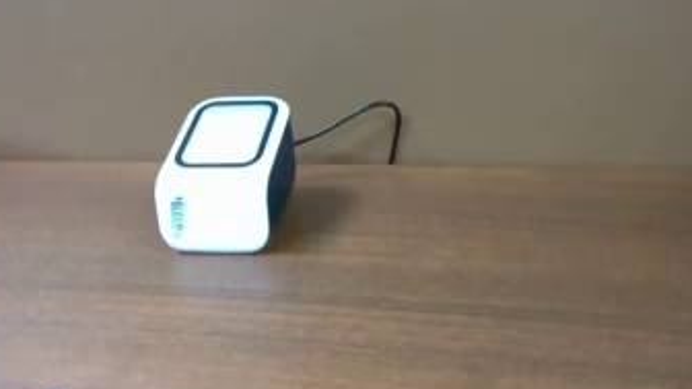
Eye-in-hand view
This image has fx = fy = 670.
Between the spot at x=427, y=340 and the spot at x=241, y=81, which is at greater depth?
the spot at x=241, y=81
At what distance from the camera does the spot at x=241, y=122 appear? A rough figure will do.
roughly 54 cm
Distance of the spot at x=501, y=254 from the lens? A rough figure will do.
roughly 48 cm
Where along the depth axis is the spot at x=287, y=352, counting from the camera? A rough figure will do.
roughly 40 cm
how far away is the spot at x=567, y=3 from the camera in this shot
A rough figure will do.
roughly 54 cm
